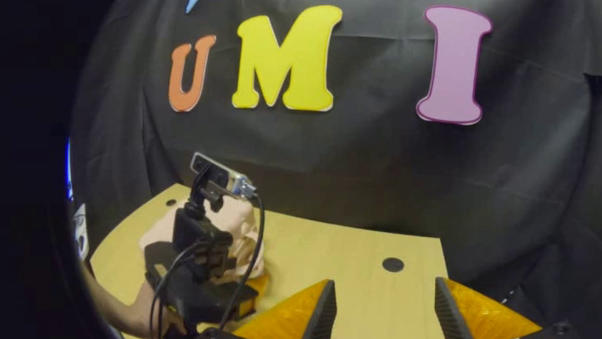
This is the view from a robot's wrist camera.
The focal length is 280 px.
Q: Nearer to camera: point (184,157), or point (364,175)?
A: Looks like point (364,175).
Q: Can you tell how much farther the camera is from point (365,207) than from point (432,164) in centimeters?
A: It's 11.6 centimeters farther away.
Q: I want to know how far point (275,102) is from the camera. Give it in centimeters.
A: Approximately 73.9 centimeters.
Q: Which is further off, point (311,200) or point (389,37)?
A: Point (311,200) is further.
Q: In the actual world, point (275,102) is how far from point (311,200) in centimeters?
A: It's about 33.5 centimeters.
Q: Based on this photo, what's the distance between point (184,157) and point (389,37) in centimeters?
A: About 78.7 centimeters, straight-line.
